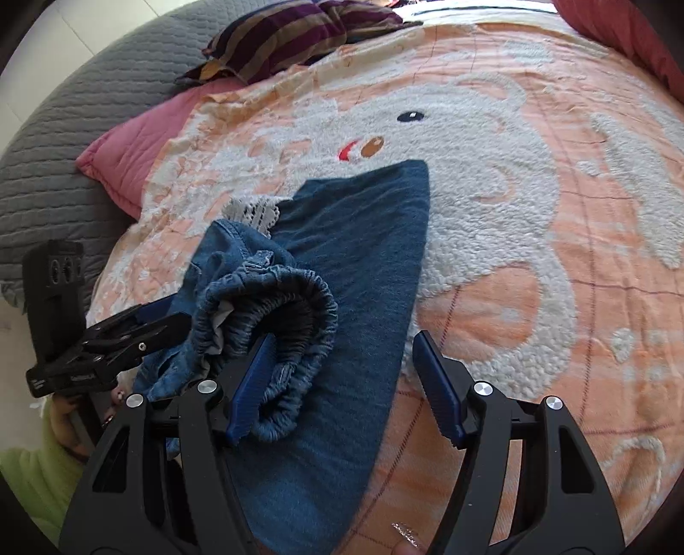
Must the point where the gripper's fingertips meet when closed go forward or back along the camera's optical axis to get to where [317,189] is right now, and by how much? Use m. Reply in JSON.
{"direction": "forward", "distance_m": 0.055}

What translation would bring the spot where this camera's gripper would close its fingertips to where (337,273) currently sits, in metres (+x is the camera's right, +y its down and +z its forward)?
(-0.003, -0.036, 0.013)

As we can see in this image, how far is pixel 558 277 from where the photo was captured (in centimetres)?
10.3

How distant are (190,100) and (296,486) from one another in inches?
31.40

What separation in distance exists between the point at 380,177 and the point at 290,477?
0.578 feet

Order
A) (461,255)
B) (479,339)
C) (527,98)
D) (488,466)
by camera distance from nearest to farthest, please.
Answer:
(488,466)
(479,339)
(461,255)
(527,98)

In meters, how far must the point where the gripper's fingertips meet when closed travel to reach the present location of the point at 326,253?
0.054

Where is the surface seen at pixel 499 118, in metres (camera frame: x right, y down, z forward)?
(0.149, -0.147, 0.184)

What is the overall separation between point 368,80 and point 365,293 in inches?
15.14

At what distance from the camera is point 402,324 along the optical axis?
0.115 meters

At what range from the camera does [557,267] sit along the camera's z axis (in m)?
0.106

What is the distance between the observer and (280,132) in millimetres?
356

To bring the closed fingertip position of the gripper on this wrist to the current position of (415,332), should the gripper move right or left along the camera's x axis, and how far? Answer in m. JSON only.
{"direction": "right", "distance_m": 0.035}

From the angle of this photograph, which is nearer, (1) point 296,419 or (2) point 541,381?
(2) point 541,381

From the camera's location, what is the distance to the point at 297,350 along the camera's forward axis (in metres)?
0.118

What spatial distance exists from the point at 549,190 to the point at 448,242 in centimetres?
9.0

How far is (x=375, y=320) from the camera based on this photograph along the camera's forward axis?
0.120 meters

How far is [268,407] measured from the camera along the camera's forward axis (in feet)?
0.349

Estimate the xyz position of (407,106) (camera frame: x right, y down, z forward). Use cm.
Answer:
(7.4, -18.8, 24.9)

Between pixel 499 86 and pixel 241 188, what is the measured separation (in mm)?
350

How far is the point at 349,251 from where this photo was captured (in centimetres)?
14.5

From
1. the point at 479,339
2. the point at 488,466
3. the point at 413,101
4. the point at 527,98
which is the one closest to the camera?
the point at 488,466

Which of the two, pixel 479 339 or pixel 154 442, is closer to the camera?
pixel 154 442

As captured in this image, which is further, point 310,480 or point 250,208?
point 250,208

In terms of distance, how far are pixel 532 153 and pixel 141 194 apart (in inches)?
25.44

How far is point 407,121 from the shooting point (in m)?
0.233

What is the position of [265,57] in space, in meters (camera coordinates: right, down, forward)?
(-0.193, -0.548, 0.480)
